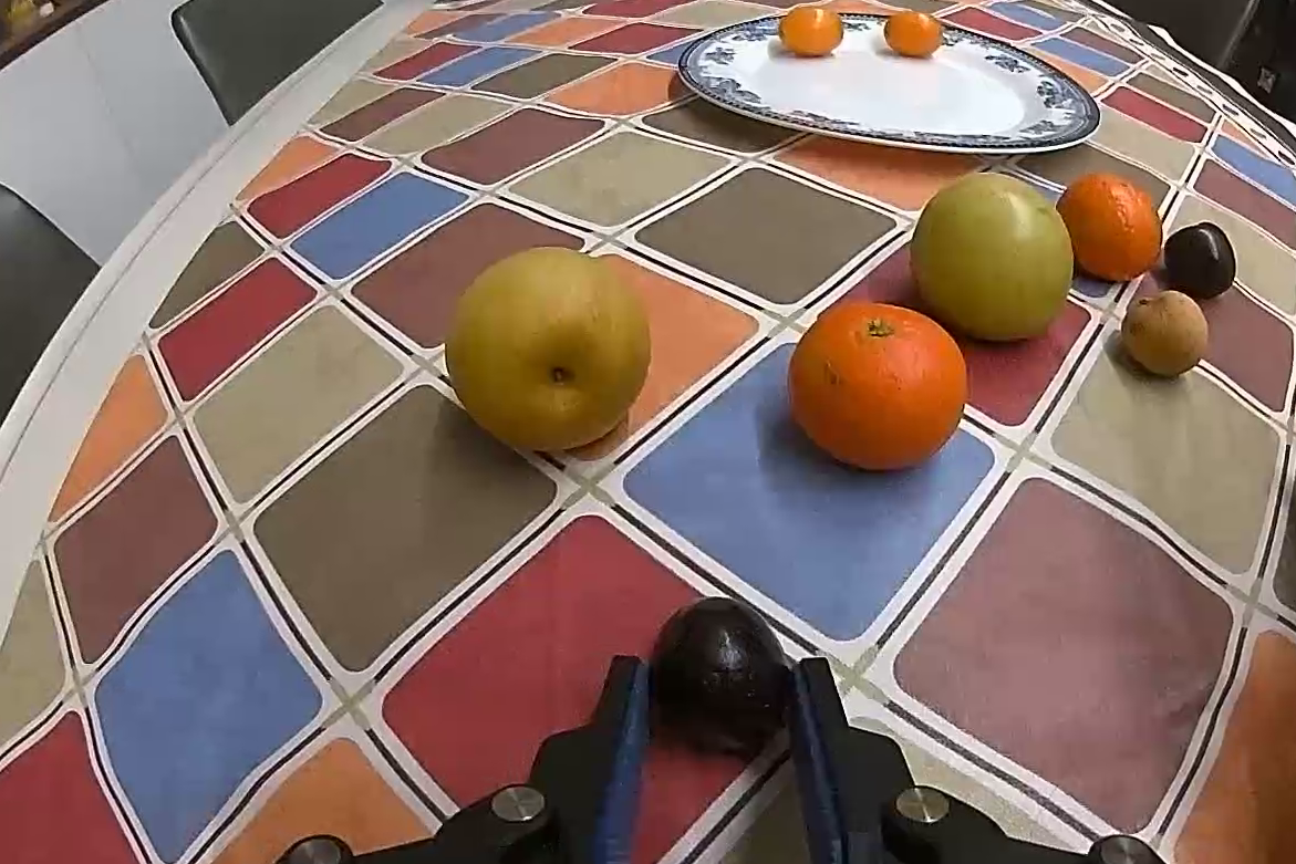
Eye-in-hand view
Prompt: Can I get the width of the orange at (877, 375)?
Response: Around 4 cm.

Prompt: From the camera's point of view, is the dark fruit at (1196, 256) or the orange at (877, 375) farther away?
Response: The dark fruit.

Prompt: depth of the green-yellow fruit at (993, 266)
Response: Around 16 cm.

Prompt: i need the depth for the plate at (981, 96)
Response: Around 29 cm.

